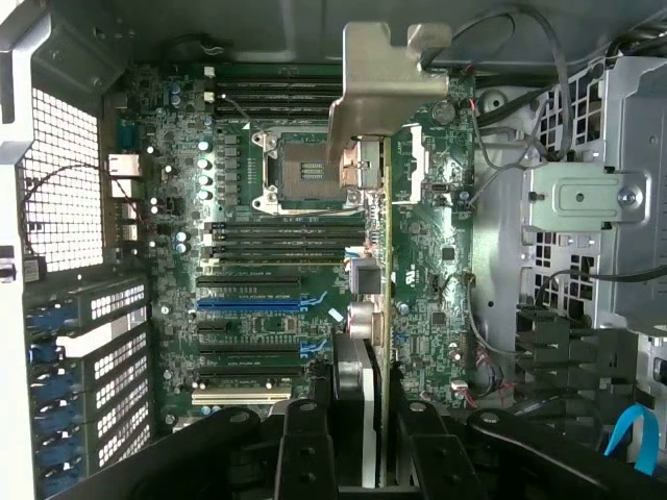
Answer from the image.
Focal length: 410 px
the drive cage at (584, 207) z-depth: 29 cm.
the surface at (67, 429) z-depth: 25 cm.
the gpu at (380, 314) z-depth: 13 cm.
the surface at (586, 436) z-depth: 30 cm.
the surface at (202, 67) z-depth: 35 cm.
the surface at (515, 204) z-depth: 38 cm.
